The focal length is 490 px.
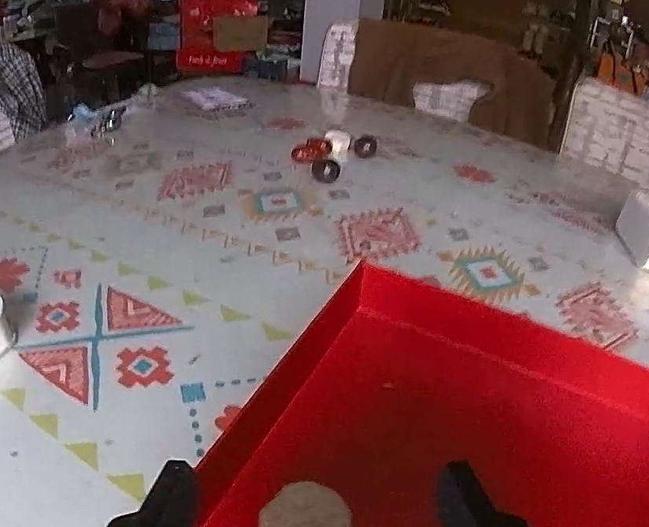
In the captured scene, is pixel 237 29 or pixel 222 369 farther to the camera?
pixel 237 29

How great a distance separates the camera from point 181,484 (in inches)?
3.98

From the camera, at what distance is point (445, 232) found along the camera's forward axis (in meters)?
0.401

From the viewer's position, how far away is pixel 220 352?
259 mm

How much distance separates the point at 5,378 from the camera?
22.4 cm

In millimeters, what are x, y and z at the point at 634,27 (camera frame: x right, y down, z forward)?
(1915, -1579, 2339)

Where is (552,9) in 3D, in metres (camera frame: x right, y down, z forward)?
(1.780, -2.105, 3.183)

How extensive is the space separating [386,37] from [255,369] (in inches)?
33.73

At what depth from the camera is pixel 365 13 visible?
96.06 inches

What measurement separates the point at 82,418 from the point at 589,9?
3.260 metres

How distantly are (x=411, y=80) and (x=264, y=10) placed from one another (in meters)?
2.114

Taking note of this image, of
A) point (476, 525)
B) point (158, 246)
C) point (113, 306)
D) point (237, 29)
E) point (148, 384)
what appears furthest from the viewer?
point (237, 29)

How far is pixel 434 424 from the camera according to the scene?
0.736 ft

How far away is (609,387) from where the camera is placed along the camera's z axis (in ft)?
0.784

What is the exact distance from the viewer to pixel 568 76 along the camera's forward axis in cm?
255.0

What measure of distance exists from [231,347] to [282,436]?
69mm

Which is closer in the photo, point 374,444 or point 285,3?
point 374,444

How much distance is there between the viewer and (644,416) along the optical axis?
0.766 feet

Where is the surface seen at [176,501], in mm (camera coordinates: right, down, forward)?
(-33, 52, 95)

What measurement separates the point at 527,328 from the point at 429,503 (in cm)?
11.5

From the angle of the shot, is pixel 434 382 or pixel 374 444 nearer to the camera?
pixel 374 444

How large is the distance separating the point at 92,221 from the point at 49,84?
333.8 cm

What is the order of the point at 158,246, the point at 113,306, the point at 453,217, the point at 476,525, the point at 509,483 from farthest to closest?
1. the point at 453,217
2. the point at 158,246
3. the point at 113,306
4. the point at 509,483
5. the point at 476,525
